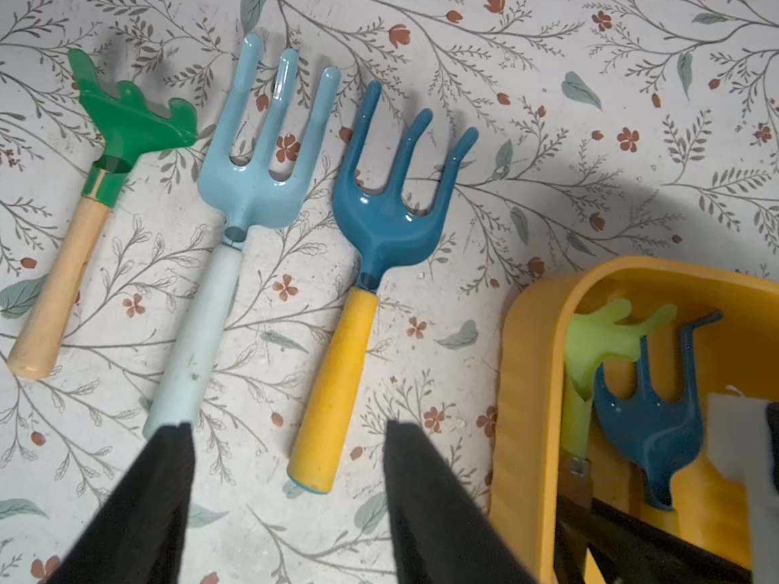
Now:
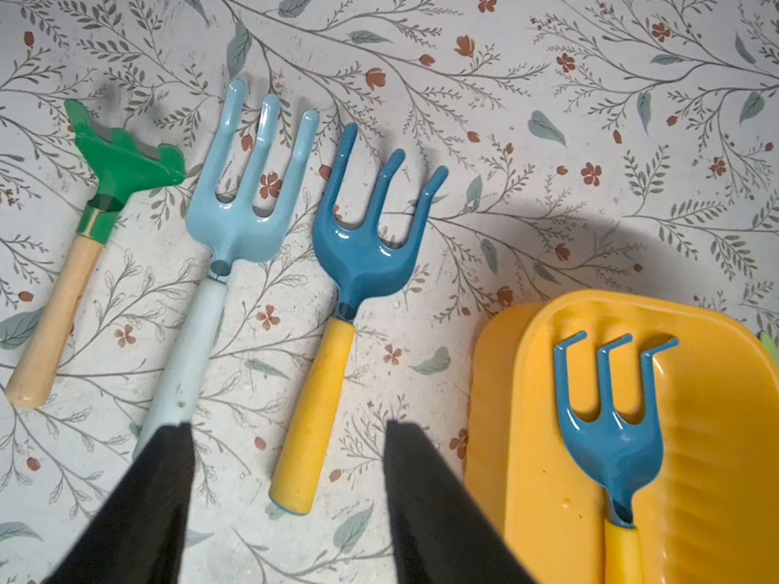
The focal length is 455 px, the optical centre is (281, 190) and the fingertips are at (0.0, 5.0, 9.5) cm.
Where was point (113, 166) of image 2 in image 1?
[120, 125]
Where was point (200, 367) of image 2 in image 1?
[214, 339]
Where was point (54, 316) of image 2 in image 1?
[58, 283]
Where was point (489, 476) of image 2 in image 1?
[523, 453]
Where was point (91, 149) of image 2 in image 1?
[97, 108]
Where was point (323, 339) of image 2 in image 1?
[343, 310]
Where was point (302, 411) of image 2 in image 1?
[321, 386]
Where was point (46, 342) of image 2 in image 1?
[50, 311]
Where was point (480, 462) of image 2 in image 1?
[512, 439]
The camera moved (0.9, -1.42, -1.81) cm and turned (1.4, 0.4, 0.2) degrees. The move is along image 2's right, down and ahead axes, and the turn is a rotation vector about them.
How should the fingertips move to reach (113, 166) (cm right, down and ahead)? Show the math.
In image 1: (120, 125)
Lens distortion: small, but non-square pixels can throw off triangulation
Depth ≈ 27.6 cm
Right of the camera = (x - centre x) × depth / focal length = (113 - 281) × 27.6 / 455 = -10.2 cm
Down from the camera = (y - centre y) × depth / focal length = (166 - 190) × 27.6 / 455 = -1.5 cm
Offset = (right, down, depth) - fingertips = (-10.2, -1.5, 27.6) - (0.0, 5.0, 9.5) = (-10.2, -6.5, 18.1) cm
If I closed now, would that point be between the fingertips? no
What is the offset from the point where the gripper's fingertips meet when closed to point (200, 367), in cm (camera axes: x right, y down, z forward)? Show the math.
In image 1: (214, 339)
Lens distortion: small, but non-square pixels can throw off triangulation
Depth ≈ 25.7 cm
Right of the camera ≈ -4.6 cm
Down from the camera ≈ 9.4 cm
Offset = (right, down, depth) - fingertips = (-4.6, 9.4, 25.7) - (0.0, 5.0, 9.5) = (-4.6, 4.4, 16.2) cm
If I closed now, would that point be between the fingertips? no
